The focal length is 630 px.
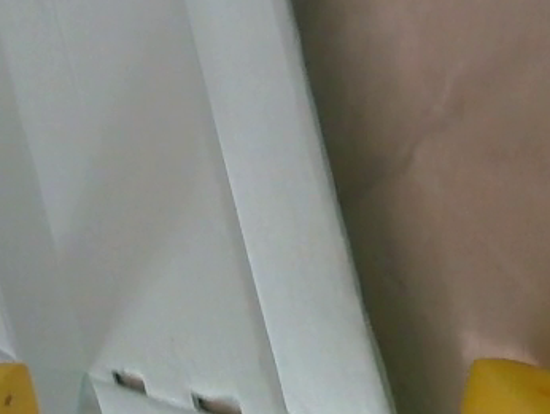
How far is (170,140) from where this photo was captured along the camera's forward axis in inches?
5.94

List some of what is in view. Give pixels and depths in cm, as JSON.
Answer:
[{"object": "paper box", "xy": [134, 172], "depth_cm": 16.7}]

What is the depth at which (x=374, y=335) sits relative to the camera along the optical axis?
121mm

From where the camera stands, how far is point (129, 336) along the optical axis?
0.193 m

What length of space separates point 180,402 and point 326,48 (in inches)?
4.54

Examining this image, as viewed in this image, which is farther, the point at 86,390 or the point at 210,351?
the point at 86,390

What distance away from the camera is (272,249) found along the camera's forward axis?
0.432 feet

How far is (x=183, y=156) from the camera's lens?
0.149m

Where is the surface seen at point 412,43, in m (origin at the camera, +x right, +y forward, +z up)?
(0.022, 0.099, 0.026)

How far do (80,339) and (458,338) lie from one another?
0.493 ft

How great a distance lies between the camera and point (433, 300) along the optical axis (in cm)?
11.1

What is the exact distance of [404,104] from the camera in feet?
0.340

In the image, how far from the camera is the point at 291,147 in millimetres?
119

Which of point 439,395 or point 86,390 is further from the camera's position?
point 86,390

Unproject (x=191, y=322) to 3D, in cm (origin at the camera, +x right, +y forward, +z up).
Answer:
(-2.2, 16.6, -3.0)

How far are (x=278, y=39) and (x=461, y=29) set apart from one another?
35mm

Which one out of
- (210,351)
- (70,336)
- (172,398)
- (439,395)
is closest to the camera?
(439,395)
